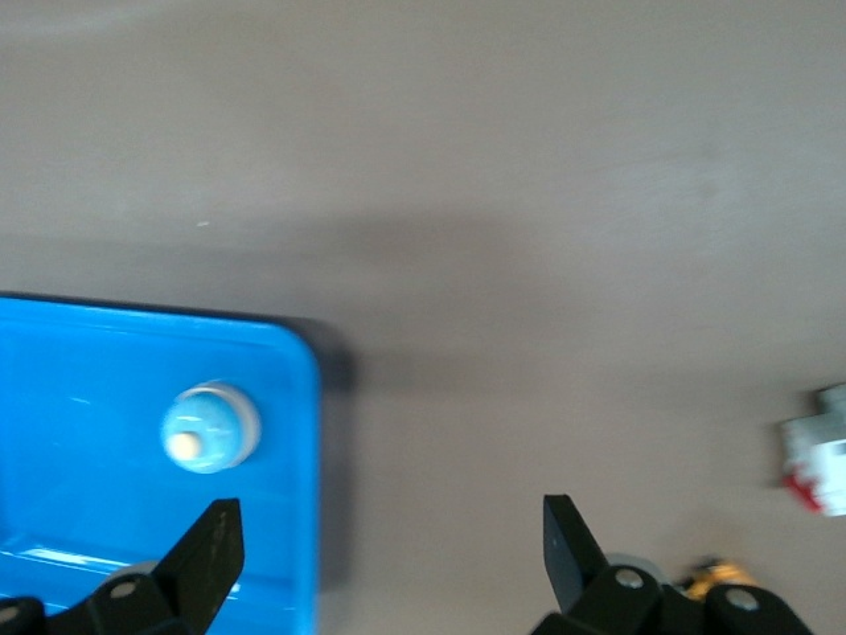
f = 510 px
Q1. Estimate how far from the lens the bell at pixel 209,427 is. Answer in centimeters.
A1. 34.7

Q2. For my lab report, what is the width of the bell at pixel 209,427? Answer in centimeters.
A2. 6.4

